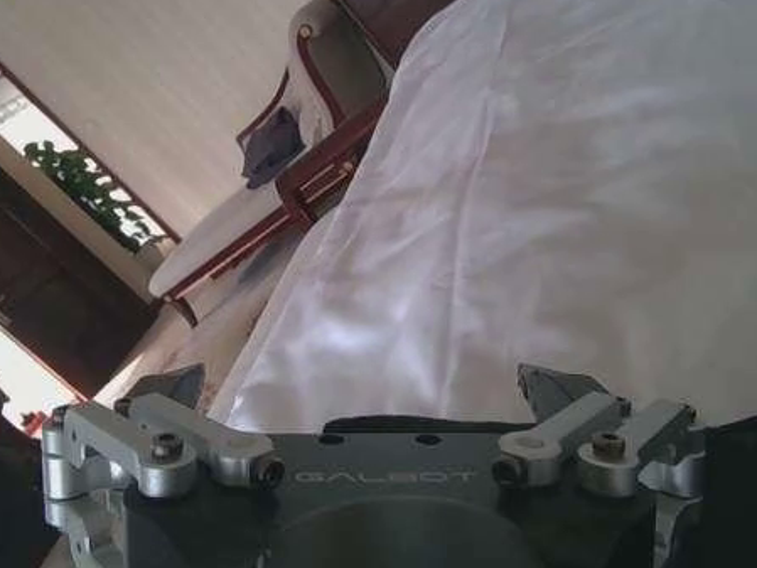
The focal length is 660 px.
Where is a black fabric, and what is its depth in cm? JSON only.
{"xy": [273, 145], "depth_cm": 334.1}
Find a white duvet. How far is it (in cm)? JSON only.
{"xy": [617, 179], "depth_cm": 41.2}
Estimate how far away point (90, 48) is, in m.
3.962
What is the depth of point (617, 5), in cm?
66.4
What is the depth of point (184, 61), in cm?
385.5
